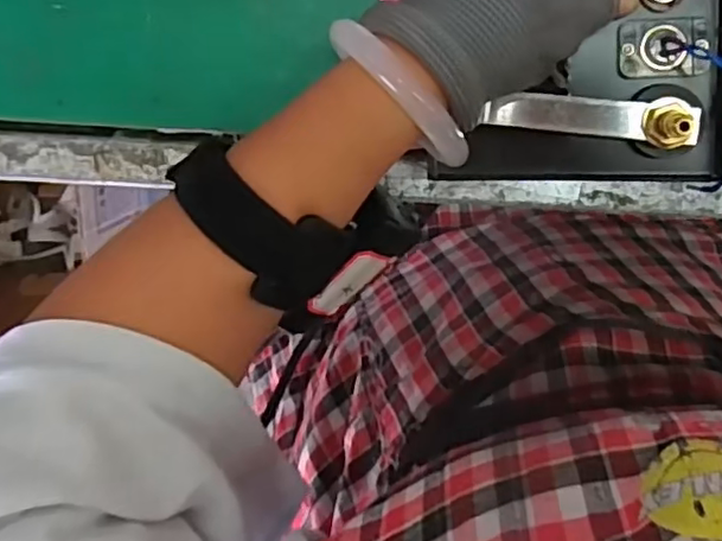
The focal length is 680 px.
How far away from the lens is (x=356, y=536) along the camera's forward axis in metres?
0.236

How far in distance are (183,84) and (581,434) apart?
227 mm

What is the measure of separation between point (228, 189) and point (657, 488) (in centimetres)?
16.2

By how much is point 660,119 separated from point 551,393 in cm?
12.5

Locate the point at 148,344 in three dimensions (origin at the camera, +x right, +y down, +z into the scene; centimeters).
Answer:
(-6.6, 2.1, 23.0)

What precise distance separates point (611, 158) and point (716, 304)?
0.357 feet

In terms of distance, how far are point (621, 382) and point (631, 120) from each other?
0.112 m

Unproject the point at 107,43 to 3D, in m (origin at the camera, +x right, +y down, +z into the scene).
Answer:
(-0.115, -0.105, 0.311)

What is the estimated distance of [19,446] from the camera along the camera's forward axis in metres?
0.220

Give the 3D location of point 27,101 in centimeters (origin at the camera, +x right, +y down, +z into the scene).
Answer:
(-15.0, -7.9, 31.8)

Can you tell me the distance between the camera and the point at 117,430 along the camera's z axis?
22.5cm

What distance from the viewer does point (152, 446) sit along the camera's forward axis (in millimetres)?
230

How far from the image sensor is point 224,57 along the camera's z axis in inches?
12.33

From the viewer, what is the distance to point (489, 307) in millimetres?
350

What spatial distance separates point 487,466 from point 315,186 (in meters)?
0.105

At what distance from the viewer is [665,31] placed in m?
0.264

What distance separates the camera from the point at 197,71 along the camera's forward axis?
0.316 meters

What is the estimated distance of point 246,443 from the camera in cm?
28.0
